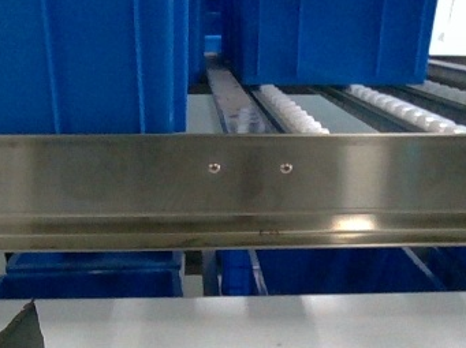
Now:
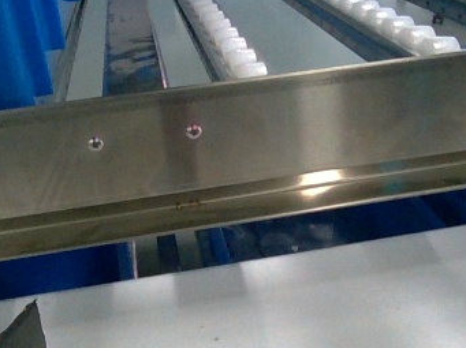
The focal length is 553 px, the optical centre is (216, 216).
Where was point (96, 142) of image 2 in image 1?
[214, 166]
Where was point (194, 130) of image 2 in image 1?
[286, 167]
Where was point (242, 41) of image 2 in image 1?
[317, 125]
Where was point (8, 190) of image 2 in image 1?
[144, 194]
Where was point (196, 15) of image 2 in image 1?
[276, 110]
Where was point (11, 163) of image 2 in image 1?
[151, 173]
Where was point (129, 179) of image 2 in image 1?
[232, 198]
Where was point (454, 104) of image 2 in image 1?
out of view
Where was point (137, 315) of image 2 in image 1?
[214, 322]
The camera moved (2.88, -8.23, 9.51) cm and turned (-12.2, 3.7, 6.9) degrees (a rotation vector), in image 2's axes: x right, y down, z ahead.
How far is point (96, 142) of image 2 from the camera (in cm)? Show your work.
In image 1: (214, 166)
Lens distortion: small
Corrected for the turn = (214, 166) rotated by (12.2, -3.7, -6.9) degrees = (164, 46)
Disparity in y = 46 - 142 = -96 px
Pixels from centre = 46 - 216 = -170 px
Depth = (focal length × move down - pixels from centre × move ahead) / disparity = (553 × (-8.23) - (-170) × 9.51) / (-96) = (-4551.19 - (-1616.7)) / (-96) = -2934.49 / (-96) = 30.6 cm
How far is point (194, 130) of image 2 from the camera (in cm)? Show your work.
In image 1: (286, 167)
Lens distortion: small
Corrected for the turn = (286, 167) rotated by (12.2, -3.7, -6.9) degrees = (238, 39)
Disparity in y = 39 - 130 = -91 px
Pixels from centre = 39 - 216 = -177 px
Depth = (focal length × move down - pixels from centre × move ahead) / disparity = (553 × (-8.23) - (-177) × 9.51) / (-91) = (-4551.19 - (-1683.27)) / (-91) = -2867.92 / (-91) = 31.5 cm
